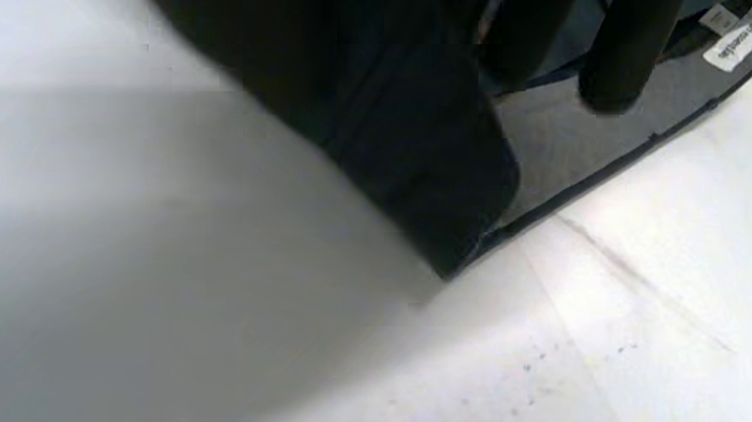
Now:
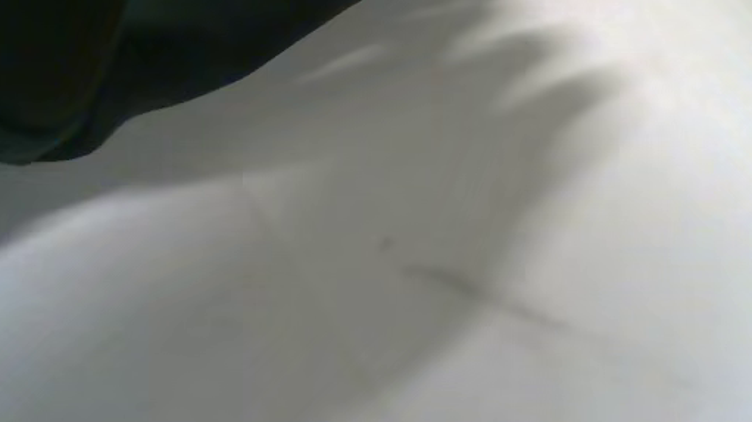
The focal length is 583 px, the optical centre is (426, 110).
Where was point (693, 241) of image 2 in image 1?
[732, 263]
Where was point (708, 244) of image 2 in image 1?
[742, 269]
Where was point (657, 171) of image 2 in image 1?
[708, 209]
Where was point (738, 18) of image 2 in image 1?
out of view
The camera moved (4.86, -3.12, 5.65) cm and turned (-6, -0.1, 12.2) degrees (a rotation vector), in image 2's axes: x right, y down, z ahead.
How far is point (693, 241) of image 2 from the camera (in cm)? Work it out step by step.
In image 1: (732, 263)
Lens distortion: small
With the camera's turn undone = (732, 263) rotated by (6, 0.1, -12.2) degrees = (747, 133)
Shift in y = 133 − 241 = -108 px
Pixels from centre = 133 − 110 = 23 px
Depth = (focal length × move down − pixels from centre × move ahead) / shift = (583 × (-3.12) − 23 × 5.65) / (-108) = (-1818.96 − 129.95) / (-108) = -1948.91 / (-108) = 18.0 cm
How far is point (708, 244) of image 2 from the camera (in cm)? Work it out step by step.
In image 1: (742, 269)
Lens distortion: small
With the camera's turn undone = (742, 269) rotated by (6, 0.1, -12.2) degrees = (758, 137)
Shift in y = 137 − 244 = -107 px
Pixels from centre = 137 − 110 = 27 px
Depth = (focal length × move down − pixels from centre × move ahead) / shift = (583 × (-3.12) − 27 × 5.65) / (-107) = (-1818.96 − 152.55) / (-107) = -1971.51 / (-107) = 18.4 cm
